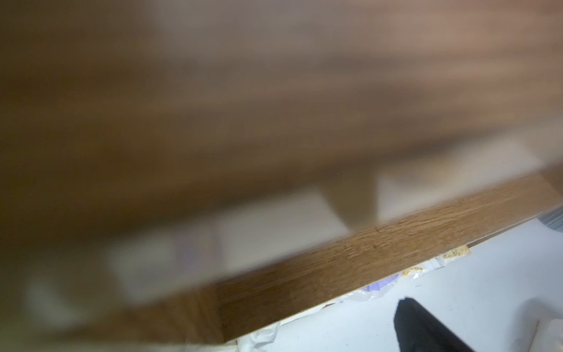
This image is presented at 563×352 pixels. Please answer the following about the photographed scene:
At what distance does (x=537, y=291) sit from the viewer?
0.334m

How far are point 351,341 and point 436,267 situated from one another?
165 mm

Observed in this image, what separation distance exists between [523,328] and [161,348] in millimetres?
451

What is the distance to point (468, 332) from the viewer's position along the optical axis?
0.300 metres

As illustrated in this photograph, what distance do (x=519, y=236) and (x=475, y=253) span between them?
0.093 metres

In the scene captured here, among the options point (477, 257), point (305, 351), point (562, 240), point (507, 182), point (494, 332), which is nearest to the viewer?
point (507, 182)

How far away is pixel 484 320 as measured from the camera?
1.013 feet

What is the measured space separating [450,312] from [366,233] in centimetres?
24.6

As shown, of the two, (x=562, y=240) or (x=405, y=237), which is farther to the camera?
(x=562, y=240)

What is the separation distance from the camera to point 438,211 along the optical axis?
189 mm

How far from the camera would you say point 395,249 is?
0.171m

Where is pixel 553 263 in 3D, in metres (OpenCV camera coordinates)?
(0.421, 0.127, 0.358)

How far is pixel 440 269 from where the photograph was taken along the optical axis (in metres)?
0.339

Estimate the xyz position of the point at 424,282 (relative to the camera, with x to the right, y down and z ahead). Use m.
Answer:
(0.200, 0.140, 0.327)

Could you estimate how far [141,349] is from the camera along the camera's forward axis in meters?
0.065

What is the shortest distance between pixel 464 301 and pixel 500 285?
0.069m

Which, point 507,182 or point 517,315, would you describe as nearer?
point 507,182

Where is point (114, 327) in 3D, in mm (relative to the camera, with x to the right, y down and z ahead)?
(-40, 34, 57)

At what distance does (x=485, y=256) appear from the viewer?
35.5 centimetres

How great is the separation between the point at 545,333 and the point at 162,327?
0.475 meters

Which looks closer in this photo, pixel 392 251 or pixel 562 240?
pixel 392 251

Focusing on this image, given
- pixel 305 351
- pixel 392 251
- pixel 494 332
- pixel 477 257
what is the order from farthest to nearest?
pixel 477 257, pixel 494 332, pixel 305 351, pixel 392 251

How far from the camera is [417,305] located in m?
0.085
